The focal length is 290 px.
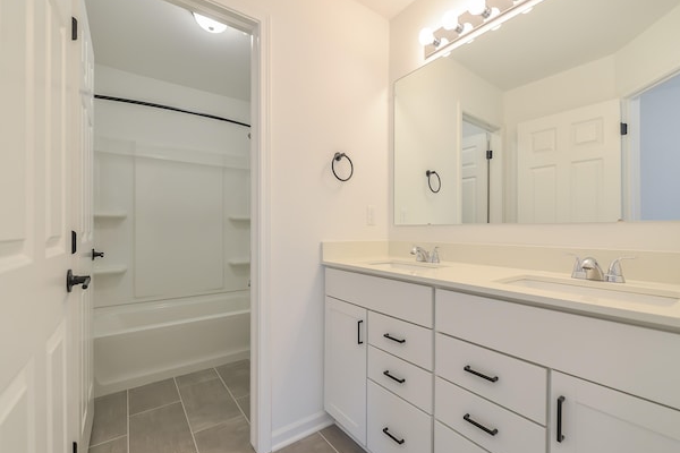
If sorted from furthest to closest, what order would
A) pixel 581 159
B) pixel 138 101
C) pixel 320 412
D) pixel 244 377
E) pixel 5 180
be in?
pixel 138 101 > pixel 244 377 > pixel 320 412 > pixel 581 159 > pixel 5 180

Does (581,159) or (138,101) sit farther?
(138,101)

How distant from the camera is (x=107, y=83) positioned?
96.7 inches

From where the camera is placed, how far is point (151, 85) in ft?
8.65

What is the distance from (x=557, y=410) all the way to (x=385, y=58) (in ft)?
6.56

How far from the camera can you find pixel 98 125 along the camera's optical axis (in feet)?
7.86

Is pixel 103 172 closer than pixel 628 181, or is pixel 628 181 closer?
pixel 628 181

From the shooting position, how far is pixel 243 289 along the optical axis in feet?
10.1

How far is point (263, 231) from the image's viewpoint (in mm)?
1379

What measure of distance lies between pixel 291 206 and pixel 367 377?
0.88 m

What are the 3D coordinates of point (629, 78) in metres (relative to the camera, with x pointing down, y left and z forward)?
(-0.54, -1.06, 1.04)

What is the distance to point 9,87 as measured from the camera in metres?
0.52

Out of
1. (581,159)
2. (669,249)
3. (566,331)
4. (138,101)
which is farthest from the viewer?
(138,101)

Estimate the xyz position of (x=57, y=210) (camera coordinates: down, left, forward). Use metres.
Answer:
(-0.05, 0.79, 0.82)

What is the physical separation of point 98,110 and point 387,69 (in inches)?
92.5

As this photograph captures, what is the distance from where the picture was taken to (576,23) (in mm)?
1175

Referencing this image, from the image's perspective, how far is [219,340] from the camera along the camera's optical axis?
2.26 meters

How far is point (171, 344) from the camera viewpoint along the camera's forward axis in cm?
206

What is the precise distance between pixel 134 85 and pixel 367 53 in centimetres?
212

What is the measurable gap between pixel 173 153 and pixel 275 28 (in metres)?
1.77

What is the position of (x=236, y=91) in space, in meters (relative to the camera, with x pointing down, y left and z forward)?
(-1.35, 1.03, 2.90)

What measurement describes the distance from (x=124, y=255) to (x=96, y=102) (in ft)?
4.17

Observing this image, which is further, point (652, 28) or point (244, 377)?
point (244, 377)
